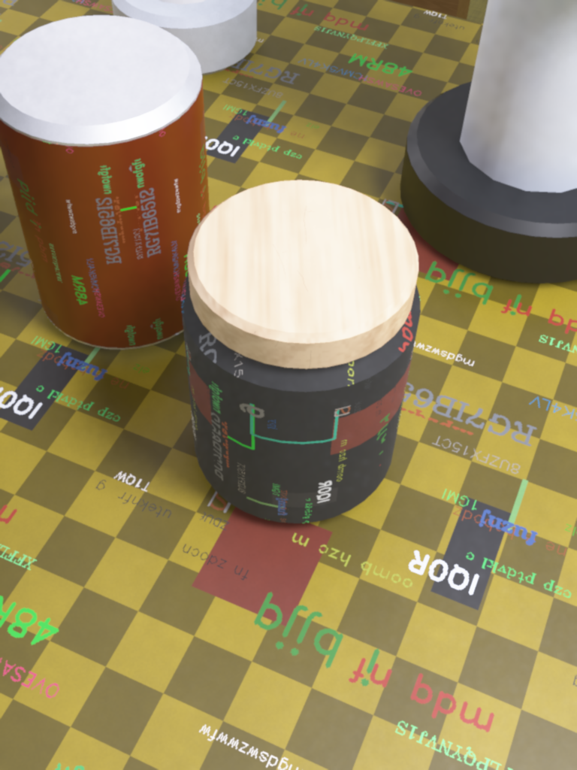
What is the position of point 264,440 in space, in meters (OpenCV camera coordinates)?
(-0.008, 0.017, 0.296)

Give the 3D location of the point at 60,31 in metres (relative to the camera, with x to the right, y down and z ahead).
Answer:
(-0.082, -0.127, 0.337)

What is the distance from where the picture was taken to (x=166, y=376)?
0.381 m

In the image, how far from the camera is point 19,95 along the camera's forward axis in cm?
31.3

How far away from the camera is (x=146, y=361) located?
0.386 meters

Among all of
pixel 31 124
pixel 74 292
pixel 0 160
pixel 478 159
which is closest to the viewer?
pixel 31 124

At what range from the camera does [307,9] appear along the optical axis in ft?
1.823

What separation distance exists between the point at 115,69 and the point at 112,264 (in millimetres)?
68

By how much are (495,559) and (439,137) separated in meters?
0.197

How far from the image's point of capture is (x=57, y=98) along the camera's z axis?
312mm

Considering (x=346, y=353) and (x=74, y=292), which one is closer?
(x=346, y=353)

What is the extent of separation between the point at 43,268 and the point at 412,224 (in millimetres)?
170

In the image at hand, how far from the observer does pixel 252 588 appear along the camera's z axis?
1.062ft

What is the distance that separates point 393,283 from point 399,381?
3.7cm

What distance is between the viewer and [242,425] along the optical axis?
0.295 metres

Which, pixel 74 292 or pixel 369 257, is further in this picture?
pixel 74 292

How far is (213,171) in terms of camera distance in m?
0.461

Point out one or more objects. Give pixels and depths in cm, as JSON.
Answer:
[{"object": "jar", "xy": [298, 347], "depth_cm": 26.3}]
